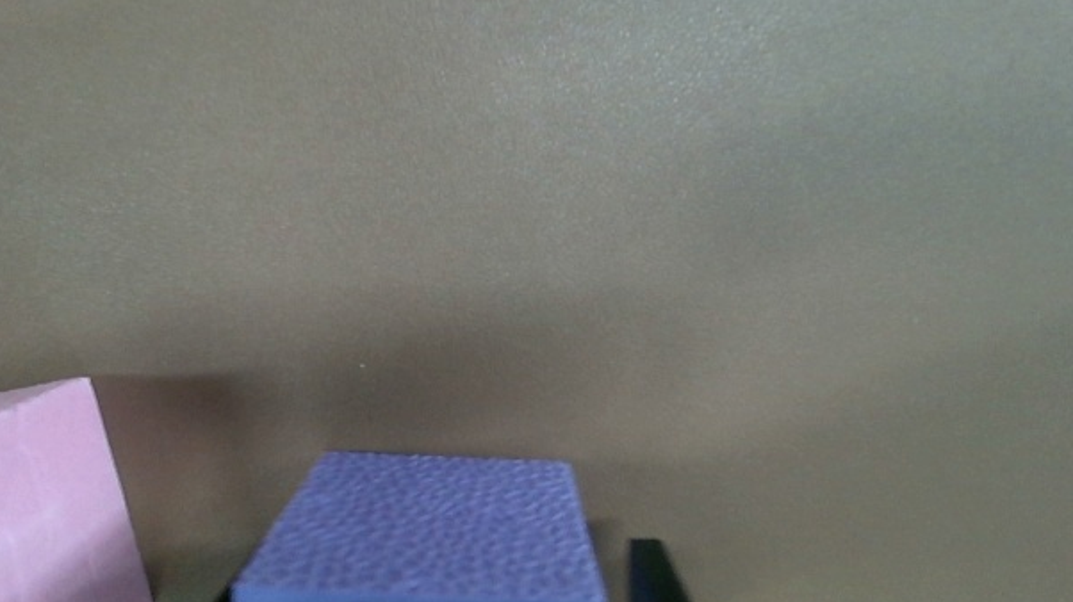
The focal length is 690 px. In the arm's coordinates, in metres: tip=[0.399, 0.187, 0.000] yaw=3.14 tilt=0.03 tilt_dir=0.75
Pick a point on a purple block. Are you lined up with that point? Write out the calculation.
Purple block: pixel (419, 586)
Where the gripper would land: (461, 563)
Offset right in the picture ≈ -0.002 m
Offset up in the picture ≈ 0.023 m, after correcting for the viewing angle (in raw pixels, the point is below the landing spot)
Picture right, in the arm's axes = (cos(yaw), sin(yaw)) = (cos(3.14), sin(3.14)) = (-1.000, 0.002)
Picture up, in the arm's axes = (-sin(yaw), cos(yaw)) = (-0.002, -1.000)
Move = offset right * picture right + offset up * picture up = -0.002 * (-1.000, 0.002) + 0.023 * (-0.002, -1.000) = (0.002, -0.023) m
Goal = tip + move = (0.399, 0.187) + (0.002, -0.023) = (0.401, 0.164) m
Length of the move = sqrt(0.002^2 + (-0.023)^2) = 0.023 m
Lined up (within 0.02 m)? 0.023 >= 0.02, so no
